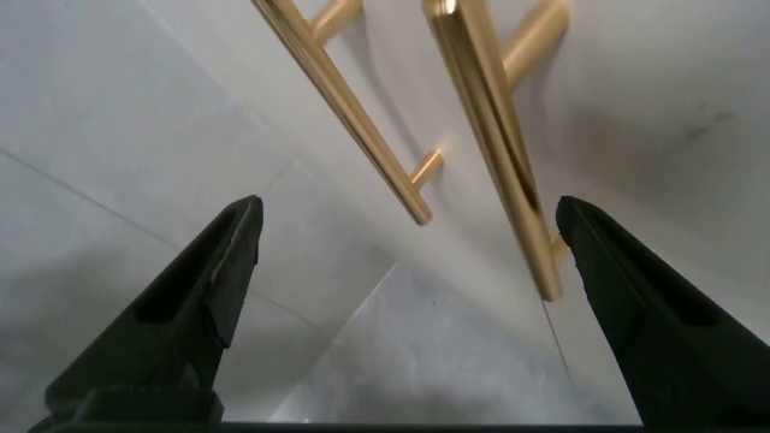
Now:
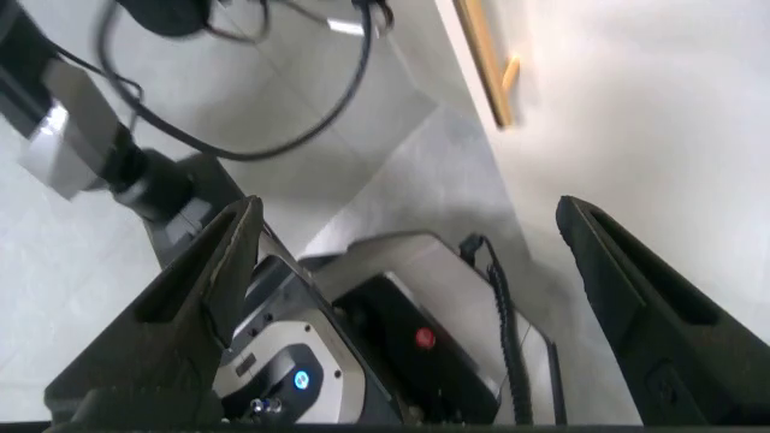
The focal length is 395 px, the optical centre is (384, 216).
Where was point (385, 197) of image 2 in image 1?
[349, 366]
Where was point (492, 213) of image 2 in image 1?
[474, 393]
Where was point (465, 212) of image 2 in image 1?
[441, 390]
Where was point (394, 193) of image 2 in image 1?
[358, 360]
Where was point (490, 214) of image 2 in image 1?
[471, 395]
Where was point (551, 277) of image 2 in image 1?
out of view
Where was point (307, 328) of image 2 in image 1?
out of view
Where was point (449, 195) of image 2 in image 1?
[421, 366]
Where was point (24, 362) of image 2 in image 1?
out of view
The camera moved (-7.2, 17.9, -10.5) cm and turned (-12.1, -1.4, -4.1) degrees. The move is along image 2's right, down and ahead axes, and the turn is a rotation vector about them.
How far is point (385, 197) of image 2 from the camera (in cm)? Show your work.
Match in image 1: (349, 366)
Lens distortion: small
With the camera's turn undone = (349, 366) rotated by (12.1, 1.4, 4.1) degrees = (353, 274)
Disparity in y = 274 - 197 = 77 px
Pixels from centre = 274 - 216 = 58 px
Depth = (focal length * move down - pixels from centre * move ahead) / disparity = (395 * 17.9 - 58 * (-10.5)) / 77 = (7070.5 - (-609)) / 77 = 7679.5 / 77 = 99.7 cm
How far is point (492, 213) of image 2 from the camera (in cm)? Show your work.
Match in image 1: (474, 393)
Lens distortion: small
With the camera's turn undone = (474, 393) rotated by (12.1, 1.4, 4.1) degrees = (468, 307)
Disparity in y = 307 - 213 = 94 px
Pixels from centre = 307 - 216 = 91 px
Depth = (focal length * move down - pixels from centre * move ahead) / disparity = (395 * 17.9 - 91 * (-10.5)) / 94 = (7070.5 - (-955.5)) / 94 = 8026 / 94 = 85.4 cm
